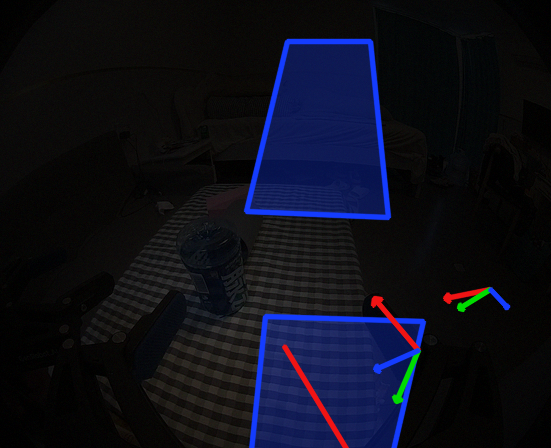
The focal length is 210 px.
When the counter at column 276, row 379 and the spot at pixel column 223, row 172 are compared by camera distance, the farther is the spot at pixel column 223, row 172.
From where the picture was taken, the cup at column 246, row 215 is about 33.3 centimetres away.
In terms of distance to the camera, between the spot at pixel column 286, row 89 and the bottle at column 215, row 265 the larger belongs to the spot at pixel column 286, row 89.
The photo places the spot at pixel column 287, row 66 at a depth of 238.9 centimetres.
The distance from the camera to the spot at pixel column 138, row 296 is 27.0 centimetres.
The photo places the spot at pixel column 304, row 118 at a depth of 151.8 centimetres.
